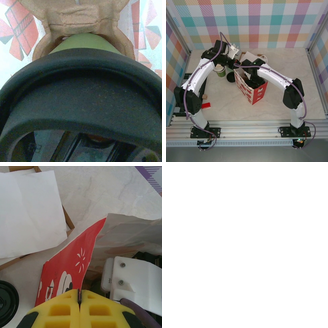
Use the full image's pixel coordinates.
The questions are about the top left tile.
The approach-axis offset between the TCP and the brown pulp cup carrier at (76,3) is 0.10 m.
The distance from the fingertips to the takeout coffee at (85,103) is 0.04 m.
